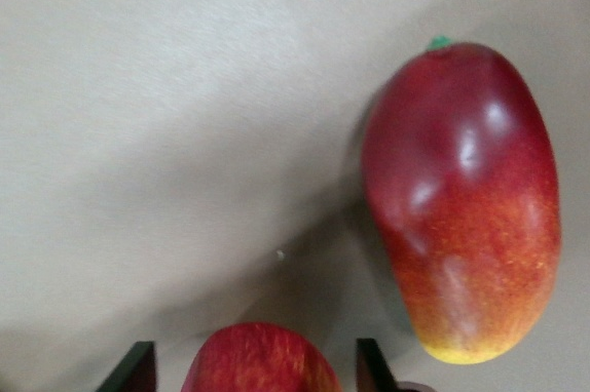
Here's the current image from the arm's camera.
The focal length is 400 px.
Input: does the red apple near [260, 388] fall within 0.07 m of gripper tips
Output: yes
